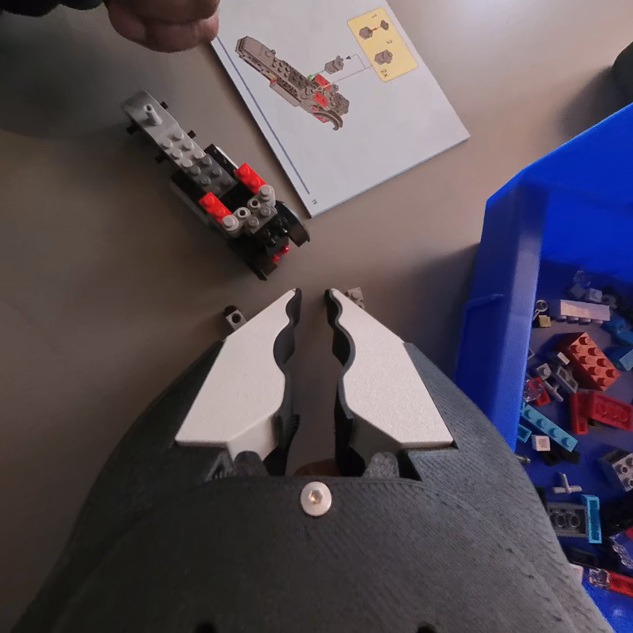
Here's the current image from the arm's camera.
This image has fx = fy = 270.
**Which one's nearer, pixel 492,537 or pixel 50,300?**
It looks like pixel 492,537 is nearer.

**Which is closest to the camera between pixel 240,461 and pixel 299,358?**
It looks like pixel 240,461 is nearer.

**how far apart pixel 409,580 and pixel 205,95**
Around 0.240 m.

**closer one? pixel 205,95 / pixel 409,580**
Pixel 409,580, I think.

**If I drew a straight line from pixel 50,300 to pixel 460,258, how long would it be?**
Close to 0.246 m.

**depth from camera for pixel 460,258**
Somewhere near 0.173 m.

